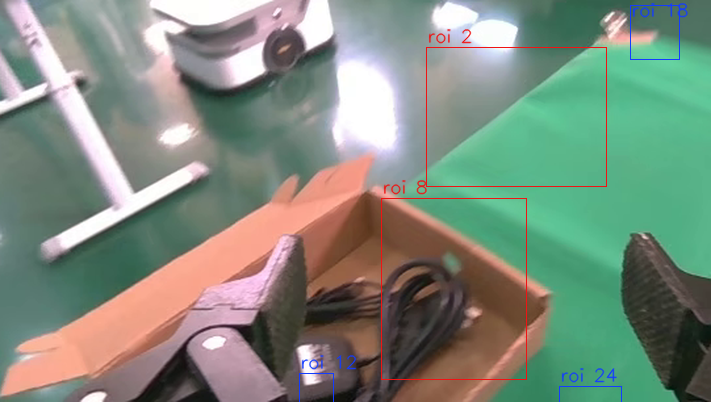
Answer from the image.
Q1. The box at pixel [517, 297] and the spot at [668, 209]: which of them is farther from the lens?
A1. The spot at [668, 209] is further away.

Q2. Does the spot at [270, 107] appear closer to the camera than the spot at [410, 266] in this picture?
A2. no

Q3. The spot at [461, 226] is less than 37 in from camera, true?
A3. yes

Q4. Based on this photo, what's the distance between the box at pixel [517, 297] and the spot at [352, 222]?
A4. I get 5.8 in.

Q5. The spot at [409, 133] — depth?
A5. 76.2 in or so.

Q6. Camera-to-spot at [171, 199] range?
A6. The camera is 69.6 in from the spot at [171, 199].

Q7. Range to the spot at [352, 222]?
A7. The camera is 18.2 in from the spot at [352, 222].

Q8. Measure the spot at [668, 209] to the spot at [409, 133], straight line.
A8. approx 58.9 in

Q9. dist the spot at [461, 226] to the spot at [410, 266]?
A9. My estimate is 3.7 in.

